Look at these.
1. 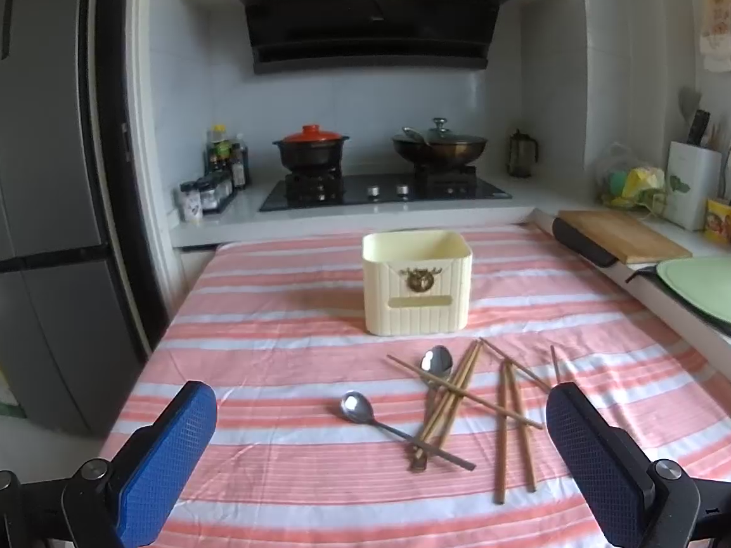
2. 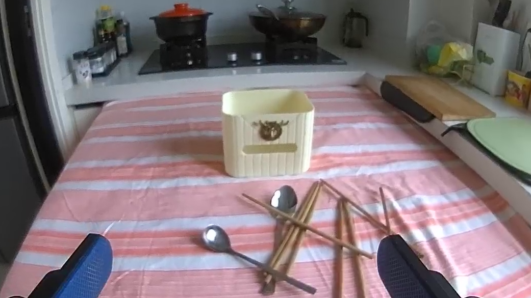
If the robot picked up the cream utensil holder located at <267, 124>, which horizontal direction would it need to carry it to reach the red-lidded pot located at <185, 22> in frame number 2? left
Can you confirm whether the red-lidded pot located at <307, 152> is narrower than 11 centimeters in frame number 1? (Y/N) N
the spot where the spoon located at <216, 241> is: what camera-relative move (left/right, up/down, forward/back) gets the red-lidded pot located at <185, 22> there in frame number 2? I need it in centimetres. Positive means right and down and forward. [18.0, 59.6, -67.5]
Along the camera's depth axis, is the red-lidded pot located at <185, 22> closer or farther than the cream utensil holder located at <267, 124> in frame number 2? farther
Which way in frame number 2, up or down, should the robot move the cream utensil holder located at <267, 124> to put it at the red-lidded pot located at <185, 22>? up
